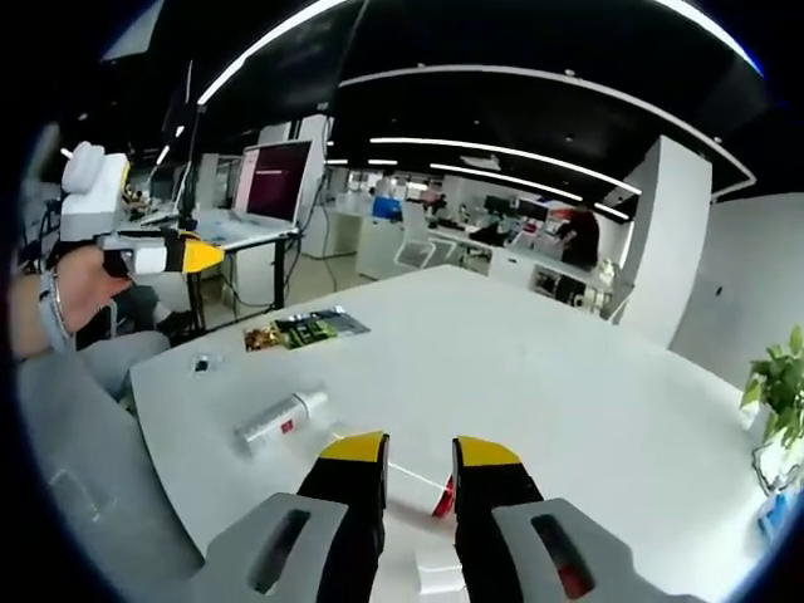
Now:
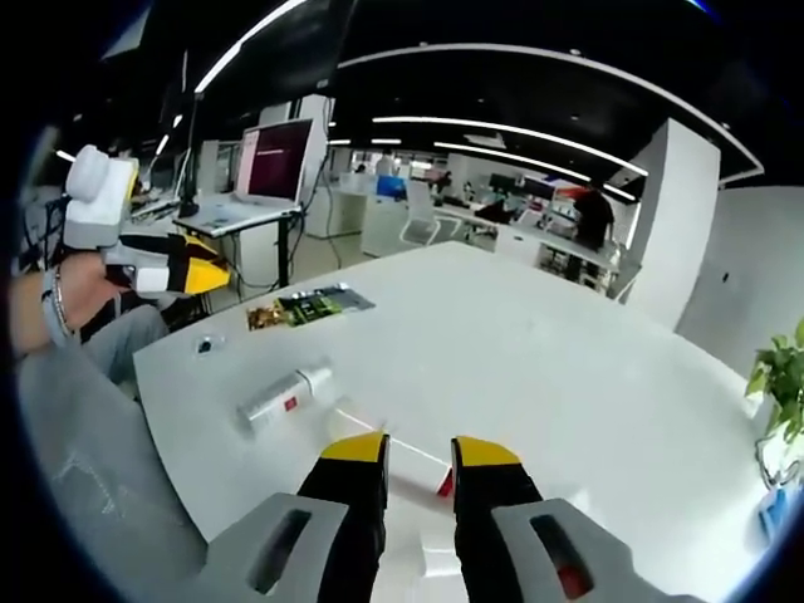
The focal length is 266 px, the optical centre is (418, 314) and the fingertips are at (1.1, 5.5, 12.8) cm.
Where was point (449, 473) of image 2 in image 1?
[444, 491]
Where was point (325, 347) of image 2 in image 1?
[322, 371]
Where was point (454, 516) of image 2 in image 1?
[452, 525]
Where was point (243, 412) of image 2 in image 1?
[240, 434]
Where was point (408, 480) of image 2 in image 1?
[404, 503]
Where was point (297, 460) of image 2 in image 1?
[293, 480]
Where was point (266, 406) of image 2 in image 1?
[264, 428]
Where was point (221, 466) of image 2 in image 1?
[219, 485]
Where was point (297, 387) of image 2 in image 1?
[293, 410]
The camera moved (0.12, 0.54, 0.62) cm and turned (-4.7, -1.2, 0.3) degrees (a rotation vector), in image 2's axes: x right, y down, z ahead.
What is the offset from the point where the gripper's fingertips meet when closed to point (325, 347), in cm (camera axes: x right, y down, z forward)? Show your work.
Same point in image 1: (322, 371)
Lens distortion: small
Corrected for the turn = (322, 371) rotated by (4.7, 1.2, -0.3) degrees = (330, 349)
Shift in x = 330 - 325 = 5 px, too small to triangulate
Depth by eye ~ 35.1 cm
Right of the camera ~ -12.9 cm
Down from the camera ~ 4.6 cm
Offset = (right, down, depth) - fingertips = (-12.9, 4.6, 35.1) - (1.1, 5.5, 12.8) = (-14.0, -0.9, 22.3) cm
Between the fingers? no
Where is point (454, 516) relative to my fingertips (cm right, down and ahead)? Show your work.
Same point in image 1: (452, 525)
Lens distortion: too large to triangulate
Depth by eye ~ 17.5 cm
Right of the camera ~ 3.0 cm
Down from the camera ~ 17.1 cm
Offset = (right, down, depth) - fingertips = (3.0, 17.1, 17.5) - (1.1, 5.5, 12.8) = (1.9, 11.6, 4.7) cm
Between the fingers? no
